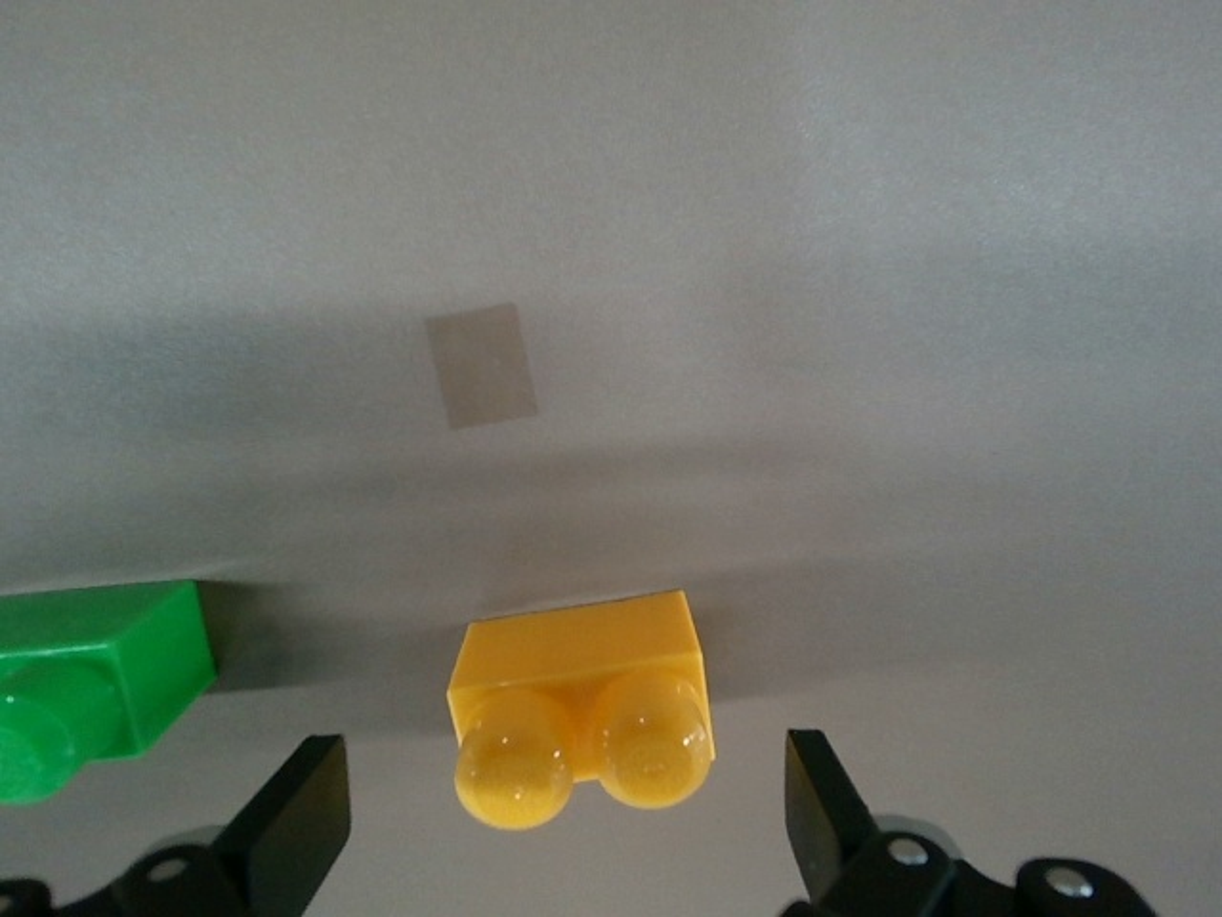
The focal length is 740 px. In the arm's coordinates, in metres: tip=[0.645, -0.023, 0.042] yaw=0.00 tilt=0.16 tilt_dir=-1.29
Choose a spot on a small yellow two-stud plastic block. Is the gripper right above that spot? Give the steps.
Small yellow two-stud plastic block: at (587, 692)
Going straight down, the gripper lands at: (571, 700)
Offset right in the picture: about 0.004 m
Offset up in the picture: about 0.001 m
Picture right, in the arm's axes = (cos(yaw), sin(yaw)) = (cos(0.00), sin(0.00)) = (1.000, 0.000)
Picture up, in the arm's axes = (-sin(yaw), cos(yaw)) = (0.000, 1.000)
Move = offset right * picture right + offset up * picture up = 0.004 * (1.000, 0.000) + 0.001 * (0.000, 1.000) = (0.004, 0.001) m
Target = tip + move = (0.645, -0.023) + (0.004, 0.001) = (0.649, -0.022) m
Distance to move = sqrt(0.004^2 + 0.001^2) = 0.004 m
Lined up (within 0.02 m)? 0.004 < 0.02, so yes
